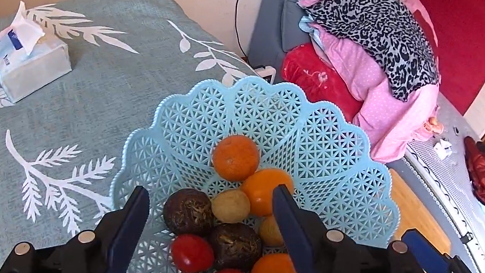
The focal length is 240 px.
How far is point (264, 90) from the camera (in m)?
0.21
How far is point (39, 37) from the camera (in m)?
0.20
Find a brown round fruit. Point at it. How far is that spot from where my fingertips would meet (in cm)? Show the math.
Where the fingertips would meet: at (210, 189), depth ≈ 13.1 cm
Brown round fruit: at (188, 213), depth ≈ 15.4 cm
Forward = object depth - fingertip depth = 15.4 - 13.1 = 2.3 cm
Right of the fingertips ≈ -1.5 cm
Down from the fingertips ≈ 2.3 cm
Straight-line distance = √(forward² + right² + down²) = √(2.3² + (-1.5)² + 2.3²) = 3.6 cm
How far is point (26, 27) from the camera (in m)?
0.21
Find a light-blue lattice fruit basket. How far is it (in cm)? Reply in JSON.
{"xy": [306, 138], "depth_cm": 21.5}
